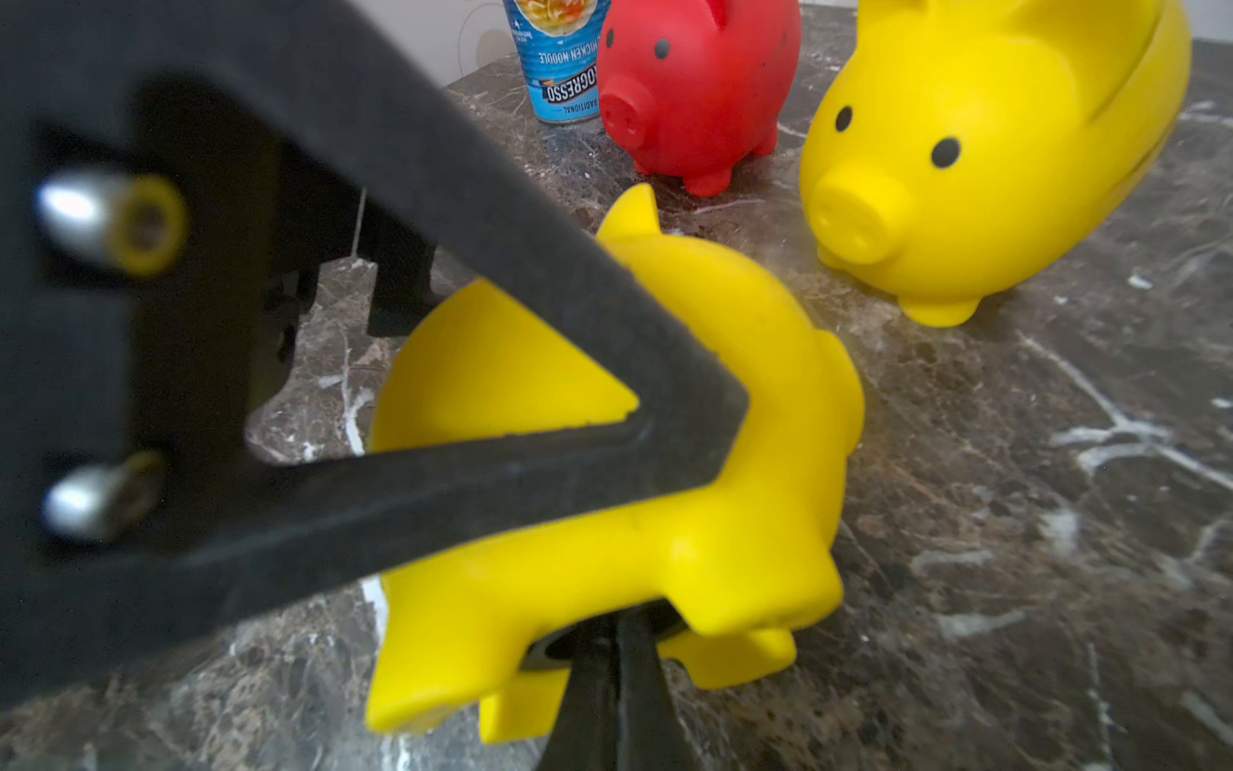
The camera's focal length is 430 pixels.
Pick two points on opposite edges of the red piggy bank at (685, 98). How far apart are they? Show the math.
True size ≈ 10.3 cm
Edge pixels: (599, 98), (786, 98)
Apparent size = 786 − 599 = 187 px
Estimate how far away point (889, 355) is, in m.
0.179
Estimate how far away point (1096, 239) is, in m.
0.196
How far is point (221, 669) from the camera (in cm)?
15.4
